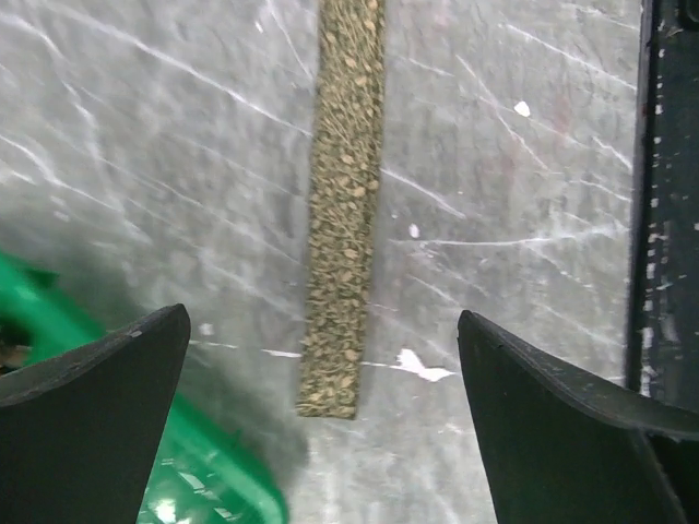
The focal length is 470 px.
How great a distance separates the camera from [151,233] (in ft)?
0.979

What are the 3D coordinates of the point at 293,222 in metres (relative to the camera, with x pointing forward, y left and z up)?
(0.298, 0.036, 0.025)

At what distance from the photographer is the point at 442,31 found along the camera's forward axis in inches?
12.30

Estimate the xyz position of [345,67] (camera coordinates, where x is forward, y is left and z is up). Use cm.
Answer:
(29.6, 0.2, 12.2)

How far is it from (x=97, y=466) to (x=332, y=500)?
0.212m

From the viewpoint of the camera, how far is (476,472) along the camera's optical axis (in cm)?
27.8

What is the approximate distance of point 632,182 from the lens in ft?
0.979

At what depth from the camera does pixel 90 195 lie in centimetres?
30.2

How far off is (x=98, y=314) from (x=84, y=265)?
0.033 m

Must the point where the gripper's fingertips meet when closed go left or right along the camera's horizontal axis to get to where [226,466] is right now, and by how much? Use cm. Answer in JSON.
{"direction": "left", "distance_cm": 4.9}

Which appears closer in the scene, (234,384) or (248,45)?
(234,384)

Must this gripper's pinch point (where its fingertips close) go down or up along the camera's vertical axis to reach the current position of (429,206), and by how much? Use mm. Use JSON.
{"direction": "up", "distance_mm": 53}

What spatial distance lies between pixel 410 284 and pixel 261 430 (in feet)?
0.415

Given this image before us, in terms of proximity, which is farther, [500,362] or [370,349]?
[370,349]

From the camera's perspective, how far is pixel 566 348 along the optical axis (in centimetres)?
28.7

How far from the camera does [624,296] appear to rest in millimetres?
290

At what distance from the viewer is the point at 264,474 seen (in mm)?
271

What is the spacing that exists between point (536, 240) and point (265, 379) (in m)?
0.188

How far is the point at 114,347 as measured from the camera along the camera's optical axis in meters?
0.104

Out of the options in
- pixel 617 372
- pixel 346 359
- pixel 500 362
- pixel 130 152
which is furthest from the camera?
pixel 130 152

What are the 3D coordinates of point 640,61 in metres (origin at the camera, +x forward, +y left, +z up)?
(0.308, -0.189, 0.130)

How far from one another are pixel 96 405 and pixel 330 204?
206 mm

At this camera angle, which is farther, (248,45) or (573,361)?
(248,45)

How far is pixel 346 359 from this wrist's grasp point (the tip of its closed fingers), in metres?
0.121

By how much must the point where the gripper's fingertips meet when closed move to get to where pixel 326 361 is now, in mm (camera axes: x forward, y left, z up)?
(118, 4, -38)

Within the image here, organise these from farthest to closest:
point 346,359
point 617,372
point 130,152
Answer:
point 130,152
point 617,372
point 346,359

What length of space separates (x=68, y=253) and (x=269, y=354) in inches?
5.73
